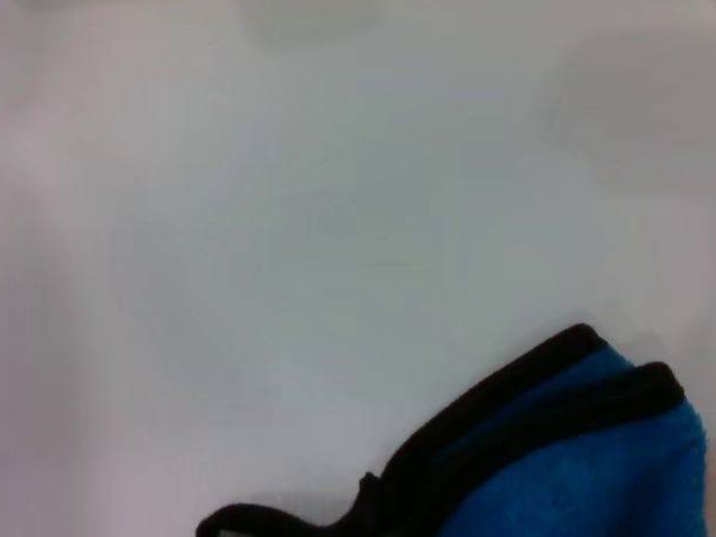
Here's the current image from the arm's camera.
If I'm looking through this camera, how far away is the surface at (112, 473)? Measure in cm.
Maybe 21.7cm.
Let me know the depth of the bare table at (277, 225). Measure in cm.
23.5cm from the camera.
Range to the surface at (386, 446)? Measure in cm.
The surface at (386, 446) sits about 20.8cm away.
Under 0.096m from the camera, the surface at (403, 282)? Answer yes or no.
no
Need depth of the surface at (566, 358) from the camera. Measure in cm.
It's about 20.7cm away.
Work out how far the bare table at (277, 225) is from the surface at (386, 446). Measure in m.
Somewhere around 0.081m.
